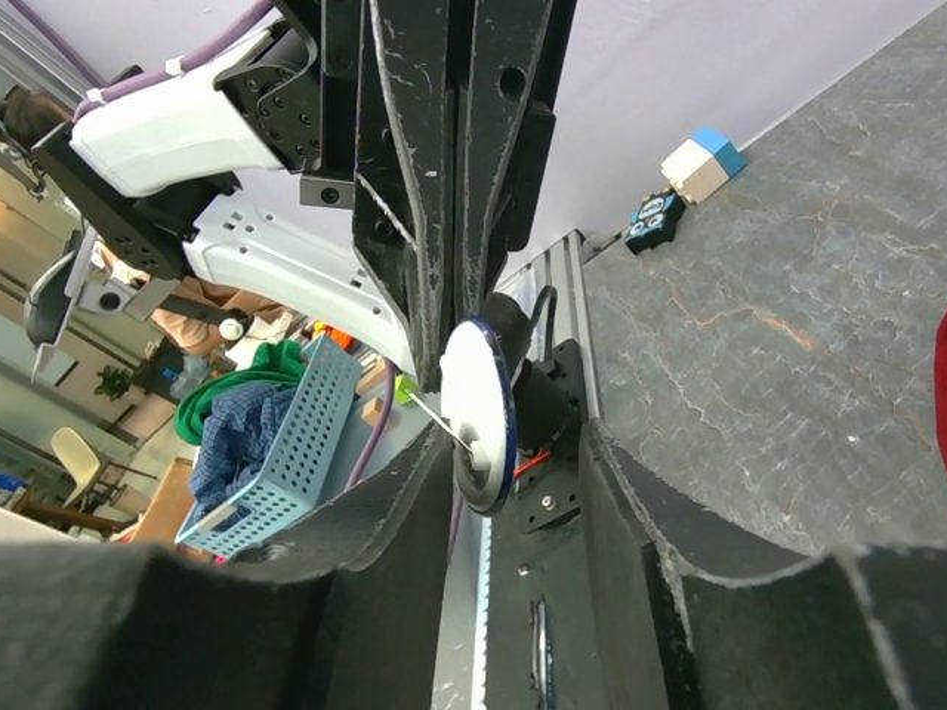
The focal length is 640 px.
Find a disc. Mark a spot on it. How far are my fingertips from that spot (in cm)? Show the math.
Where the fingertips would meet: at (515, 429), depth ≈ 15.0 cm
Disc: at (475, 392), depth ≈ 14.6 cm
Forward = object depth - fingertip depth = 14.6 - 15.0 = -0.4 cm
Right of the fingertips ≈ -0.9 cm
Down from the fingertips ≈ -0.9 cm
Straight-line distance = √(forward² + right² + down²) = √((-0.4)² + (-0.9)² + (-0.9)²) = 1.3 cm
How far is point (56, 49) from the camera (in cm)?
64.9
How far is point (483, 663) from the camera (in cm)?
44.5
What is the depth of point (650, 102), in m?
0.682
